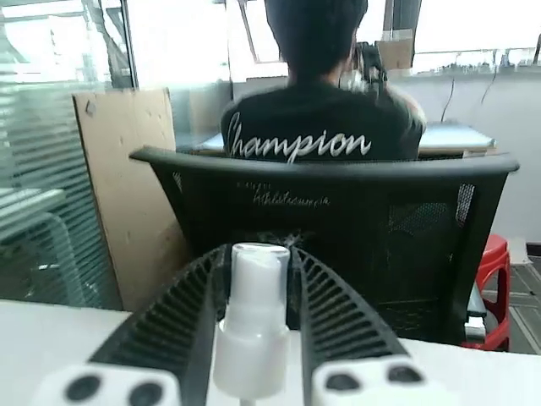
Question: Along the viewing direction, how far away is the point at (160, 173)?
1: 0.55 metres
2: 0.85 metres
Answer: 1

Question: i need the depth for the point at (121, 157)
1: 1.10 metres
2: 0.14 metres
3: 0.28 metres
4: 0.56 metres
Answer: 1

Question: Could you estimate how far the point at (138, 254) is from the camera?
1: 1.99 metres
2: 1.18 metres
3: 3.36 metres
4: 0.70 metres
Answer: 2

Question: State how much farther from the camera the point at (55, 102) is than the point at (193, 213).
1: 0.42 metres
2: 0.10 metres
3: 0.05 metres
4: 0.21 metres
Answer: 1

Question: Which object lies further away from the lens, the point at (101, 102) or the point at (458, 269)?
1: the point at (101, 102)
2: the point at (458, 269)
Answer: 1

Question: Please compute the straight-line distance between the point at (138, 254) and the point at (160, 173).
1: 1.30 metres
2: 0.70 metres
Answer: 2

